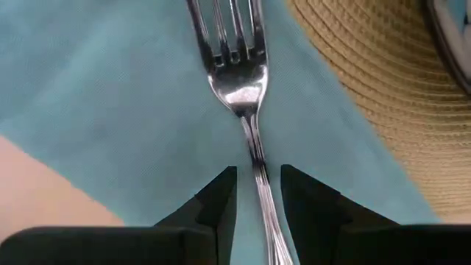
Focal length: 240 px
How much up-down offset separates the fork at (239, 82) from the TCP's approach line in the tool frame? Up: 43 mm.
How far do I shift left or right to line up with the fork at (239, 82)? Left: 9 mm.
